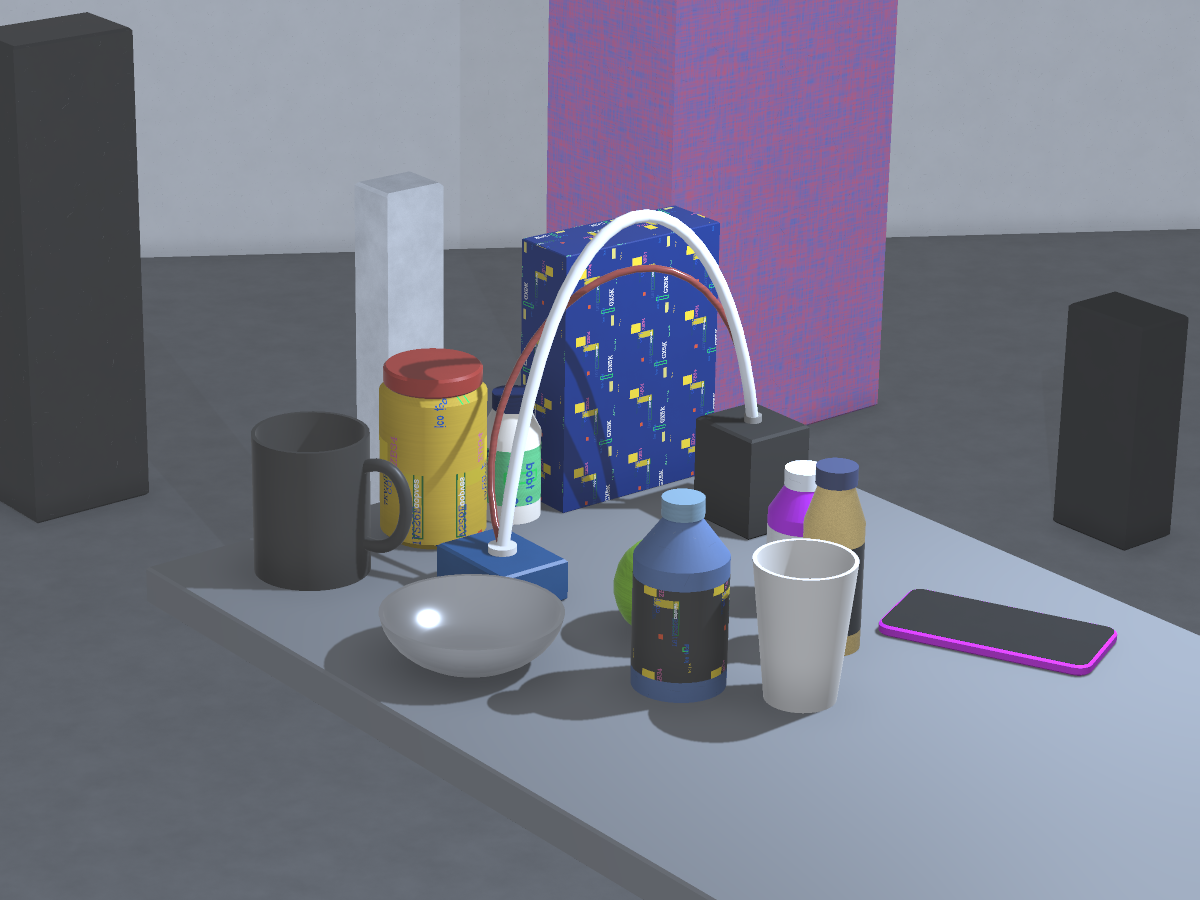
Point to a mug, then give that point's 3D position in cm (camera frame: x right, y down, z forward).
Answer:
[317,501], at (-20.6, 3.7, 238.1)

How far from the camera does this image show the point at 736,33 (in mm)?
4813

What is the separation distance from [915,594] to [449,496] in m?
0.36

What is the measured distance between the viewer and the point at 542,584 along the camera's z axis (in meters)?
2.38

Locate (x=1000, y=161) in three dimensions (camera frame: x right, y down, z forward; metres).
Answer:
(0.743, -0.535, 6.067)

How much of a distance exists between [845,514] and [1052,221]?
393.4 centimetres

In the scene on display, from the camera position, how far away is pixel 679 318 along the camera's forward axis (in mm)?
2568

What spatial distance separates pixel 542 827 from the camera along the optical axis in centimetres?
211.0

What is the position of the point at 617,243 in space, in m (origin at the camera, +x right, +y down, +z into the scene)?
(0.013, -0.158, 2.509)

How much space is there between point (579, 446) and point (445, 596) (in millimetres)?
248

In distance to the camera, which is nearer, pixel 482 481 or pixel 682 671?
pixel 682 671

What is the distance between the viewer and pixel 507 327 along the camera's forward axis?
557.8 centimetres

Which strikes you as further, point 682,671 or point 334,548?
point 334,548

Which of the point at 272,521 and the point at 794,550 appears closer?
the point at 794,550

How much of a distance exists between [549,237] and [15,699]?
1.88 metres

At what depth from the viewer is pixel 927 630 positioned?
233.9 cm

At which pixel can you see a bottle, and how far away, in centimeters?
(680, 605), 221.3 centimeters

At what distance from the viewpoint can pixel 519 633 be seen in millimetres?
2322

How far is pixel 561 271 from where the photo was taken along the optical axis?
2486mm
